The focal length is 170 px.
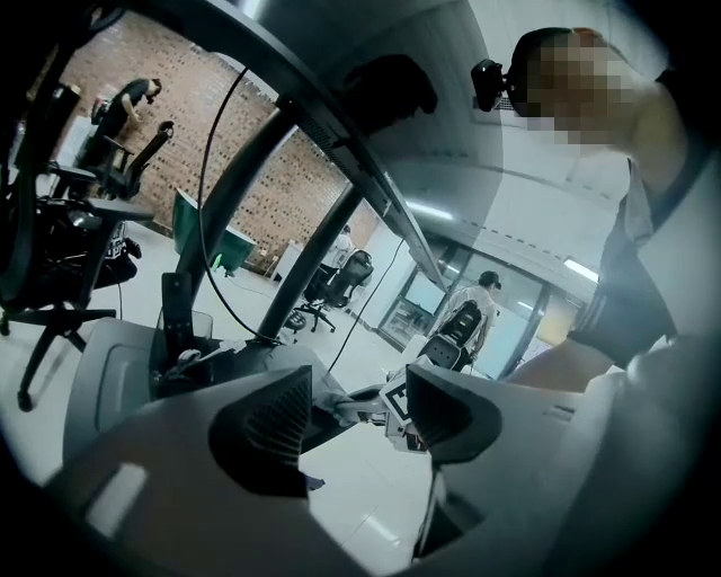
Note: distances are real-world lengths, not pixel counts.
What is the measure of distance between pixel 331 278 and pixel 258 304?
0.990 m

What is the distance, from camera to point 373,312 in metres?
3.947

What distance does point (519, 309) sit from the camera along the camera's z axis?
257.9 cm

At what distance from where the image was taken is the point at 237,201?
21.2 cm

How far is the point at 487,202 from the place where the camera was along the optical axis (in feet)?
1.951

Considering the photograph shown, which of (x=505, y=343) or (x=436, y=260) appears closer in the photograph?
(x=436, y=260)

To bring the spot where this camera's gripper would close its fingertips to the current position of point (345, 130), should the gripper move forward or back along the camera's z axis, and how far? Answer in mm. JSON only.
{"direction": "forward", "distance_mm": 35}

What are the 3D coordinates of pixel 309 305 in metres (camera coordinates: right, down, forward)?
(-0.800, 0.304, 2.536)

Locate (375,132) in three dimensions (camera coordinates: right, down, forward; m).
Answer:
(0.017, -0.186, 0.164)

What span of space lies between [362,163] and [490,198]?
771 millimetres

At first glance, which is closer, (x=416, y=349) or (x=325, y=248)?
(x=325, y=248)

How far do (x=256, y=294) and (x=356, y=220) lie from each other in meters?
2.560

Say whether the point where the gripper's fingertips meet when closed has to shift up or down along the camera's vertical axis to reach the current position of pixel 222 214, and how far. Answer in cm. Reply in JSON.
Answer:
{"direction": "up", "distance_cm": 16.3}

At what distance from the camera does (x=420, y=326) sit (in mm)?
3573

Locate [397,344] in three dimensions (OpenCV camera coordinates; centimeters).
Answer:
(79.0, 128.8, 360.6)

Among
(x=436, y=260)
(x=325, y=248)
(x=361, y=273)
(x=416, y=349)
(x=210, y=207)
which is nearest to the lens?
(x=210, y=207)

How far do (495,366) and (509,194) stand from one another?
2.960m

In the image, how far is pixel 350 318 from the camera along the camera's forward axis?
3.914 meters

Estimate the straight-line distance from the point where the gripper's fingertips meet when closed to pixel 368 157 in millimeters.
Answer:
219

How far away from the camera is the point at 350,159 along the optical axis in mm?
183

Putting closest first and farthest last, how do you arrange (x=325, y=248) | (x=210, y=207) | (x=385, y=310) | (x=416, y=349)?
(x=210, y=207), (x=325, y=248), (x=416, y=349), (x=385, y=310)

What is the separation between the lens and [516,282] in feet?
8.990

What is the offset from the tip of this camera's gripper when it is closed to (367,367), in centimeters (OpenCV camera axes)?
(7.3, 97.3, 189.6)

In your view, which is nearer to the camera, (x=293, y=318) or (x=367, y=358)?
(x=293, y=318)

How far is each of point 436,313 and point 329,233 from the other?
3572 mm

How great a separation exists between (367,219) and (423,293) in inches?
84.18

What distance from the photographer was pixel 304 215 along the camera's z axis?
2953mm
